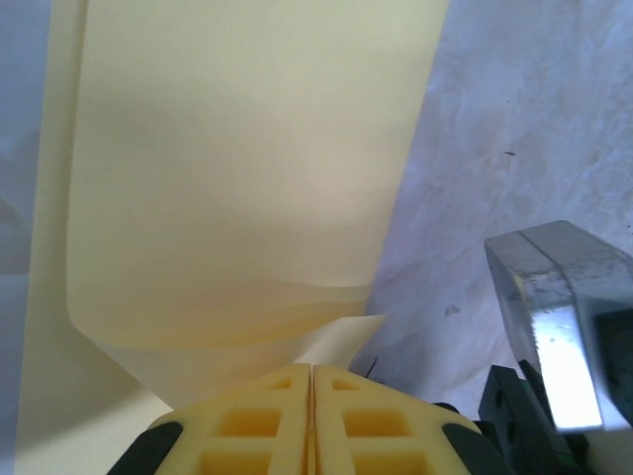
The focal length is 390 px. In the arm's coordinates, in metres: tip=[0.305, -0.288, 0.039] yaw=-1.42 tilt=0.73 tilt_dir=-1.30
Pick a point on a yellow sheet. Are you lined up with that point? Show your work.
Yellow sheet: pixel (244, 129)
Spot straight below the gripper: (258, 339)
Gap right in the picture ≈ 0.000 m
Gap up in the picture ≈ 0.058 m
Picture right, in the arm's axes = (cos(yaw), sin(yaw)) = (cos(-1.42), sin(-1.42)) = (0.150, -0.989)
Picture up, in the arm's axes = (-sin(yaw), cos(yaw)) = (0.989, 0.150)
Move = gap right · picture right + gap up · picture up = 0.000 · (0.150, -0.989) + 0.058 · (0.989, 0.150) = (0.057, 0.009) m
Goal = tip + move = (0.305, -0.288) + (0.057, 0.009) = (0.362, -0.279) m
Distance to move = √(0.057² + 0.009²) = 0.058 m
Lined up (within 0.02 m)? 0.058 ≥ 0.02, so no
